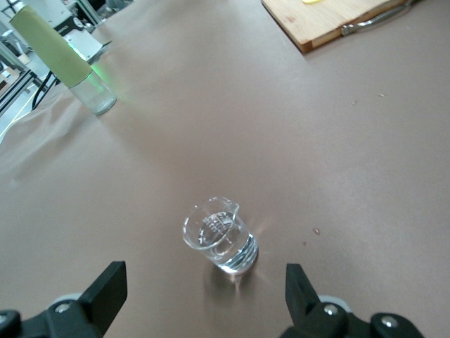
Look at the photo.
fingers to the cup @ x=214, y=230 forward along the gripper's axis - 9 cm
